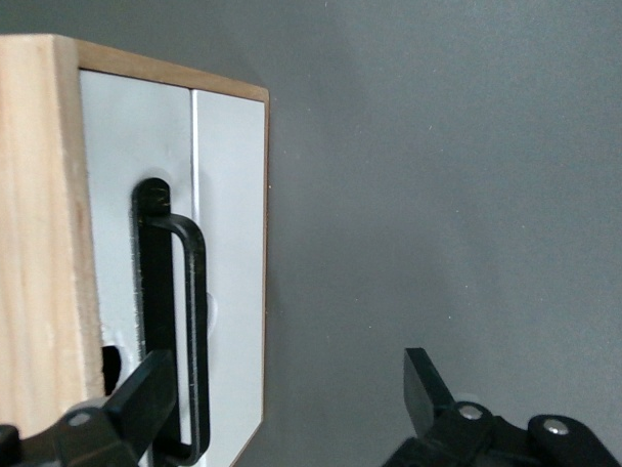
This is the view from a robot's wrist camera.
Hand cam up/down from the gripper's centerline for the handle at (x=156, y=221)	up
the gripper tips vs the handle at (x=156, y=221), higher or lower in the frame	lower
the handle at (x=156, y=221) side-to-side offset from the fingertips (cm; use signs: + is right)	-8
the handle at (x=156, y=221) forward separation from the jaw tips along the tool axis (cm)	6
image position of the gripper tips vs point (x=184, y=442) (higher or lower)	higher
